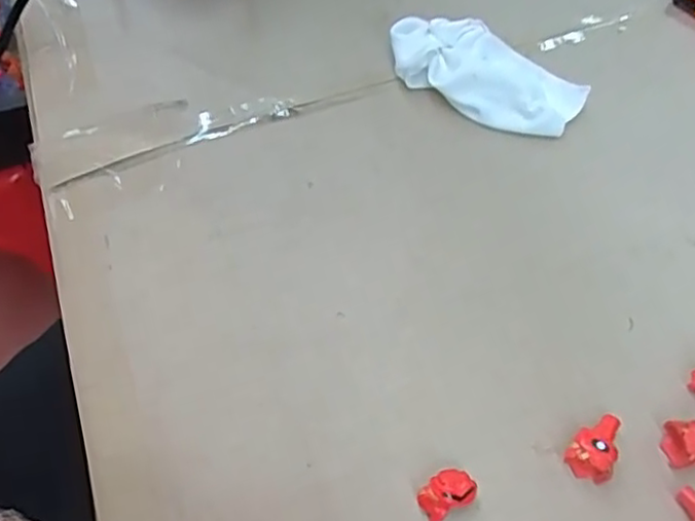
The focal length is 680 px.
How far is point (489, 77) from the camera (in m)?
0.329
